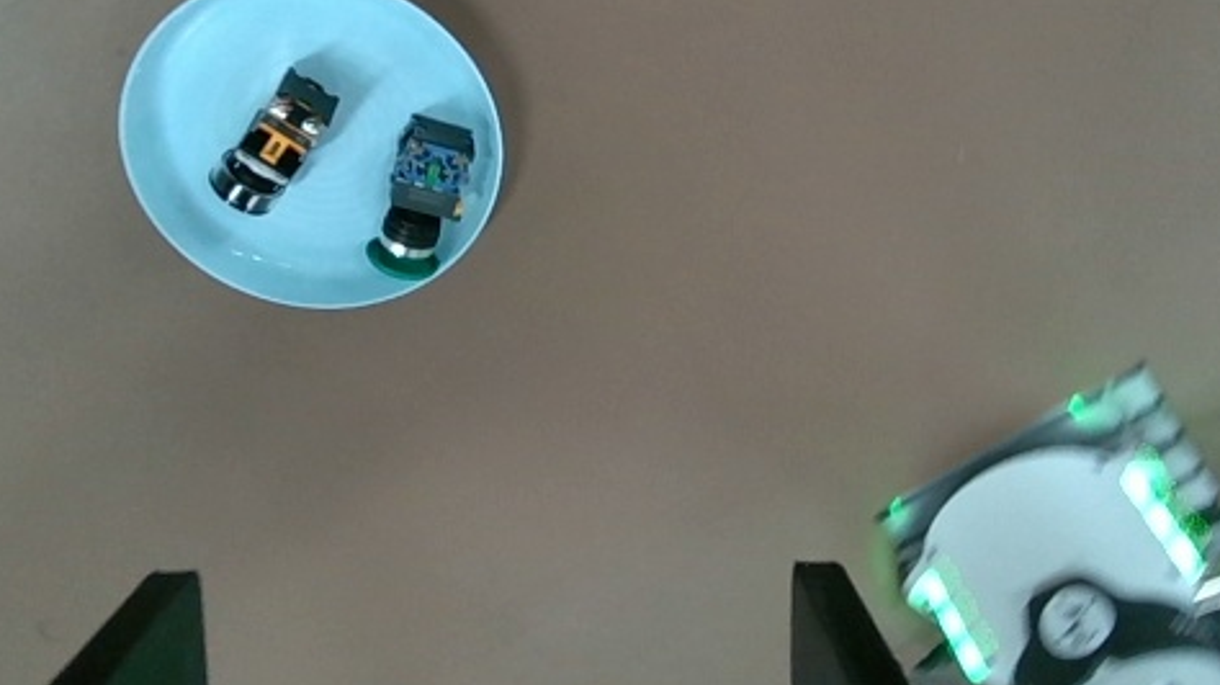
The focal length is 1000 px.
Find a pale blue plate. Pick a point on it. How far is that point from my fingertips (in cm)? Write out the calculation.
Where the fingertips would meet: at (504, 584), depth ~ 16.4 cm
Pale blue plate: at (207, 68), depth ~ 48.8 cm
Forward = object depth - fingertip depth = 48.8 - 16.4 = 32.4 cm
Right of the fingertips ~ -16.6 cm
Down from the fingertips ~ -13.0 cm
Straight-line distance = sqrt(forward**2 + right**2 + down**2) = sqrt(32.4**2 + (-16.6)**2 + (-13.0)**2) = 38.7 cm
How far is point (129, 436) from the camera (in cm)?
60.4
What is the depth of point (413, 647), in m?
0.715
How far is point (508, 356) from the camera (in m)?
0.590
